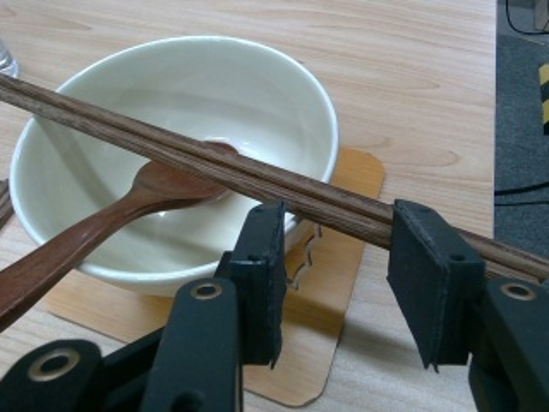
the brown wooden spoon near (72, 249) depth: 113 mm
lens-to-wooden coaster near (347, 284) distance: 176 mm
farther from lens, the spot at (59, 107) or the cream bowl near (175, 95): the cream bowl near (175, 95)
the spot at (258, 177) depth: 113 mm
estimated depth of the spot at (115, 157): 184 mm
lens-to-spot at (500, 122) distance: 1021 mm
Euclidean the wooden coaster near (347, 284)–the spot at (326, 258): 16 mm
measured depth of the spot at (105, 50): 293 mm
